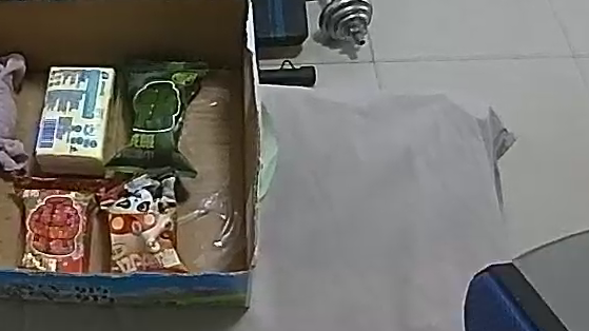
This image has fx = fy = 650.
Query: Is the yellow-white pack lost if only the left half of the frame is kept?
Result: no
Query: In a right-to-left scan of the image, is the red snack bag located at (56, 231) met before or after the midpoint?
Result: after
